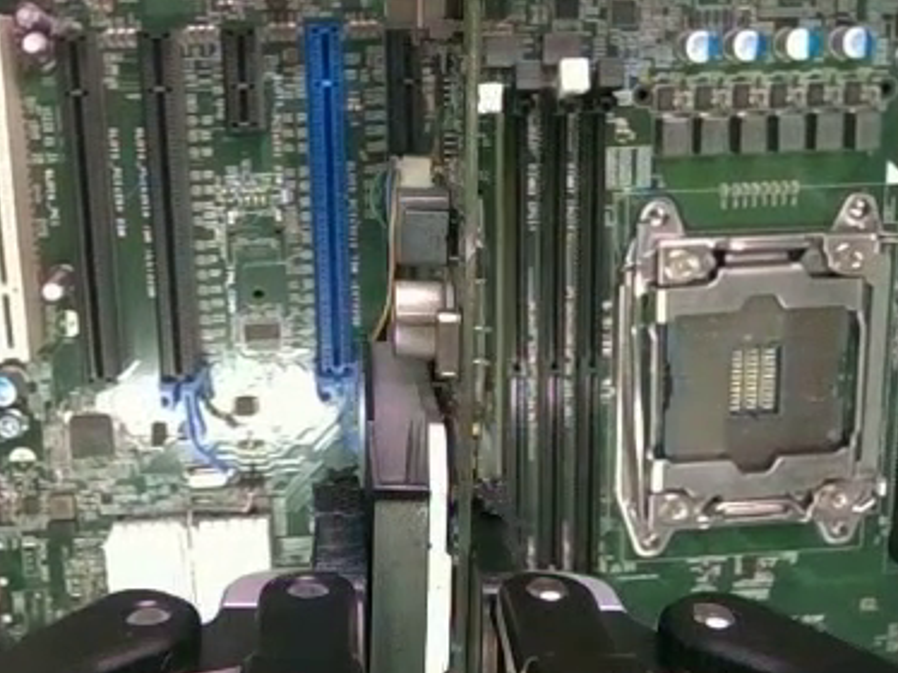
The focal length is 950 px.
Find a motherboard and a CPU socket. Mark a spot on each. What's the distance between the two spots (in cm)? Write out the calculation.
Motherboard: at (157, 102), depth ≈ 23.3 cm
CPU socket: at (747, 330), depth ≈ 25.6 cm
Offset across the image ≈ 16.6 cm
Depth offset = 25.6 − 23.3 = 2.3 cm
Straight-line distance = √(offset across the image² + depth offset²) = √(16.6² + 2.3²) = 16.8 cm
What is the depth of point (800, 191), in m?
0.253
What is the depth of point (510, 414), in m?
0.258
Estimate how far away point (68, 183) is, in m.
0.242
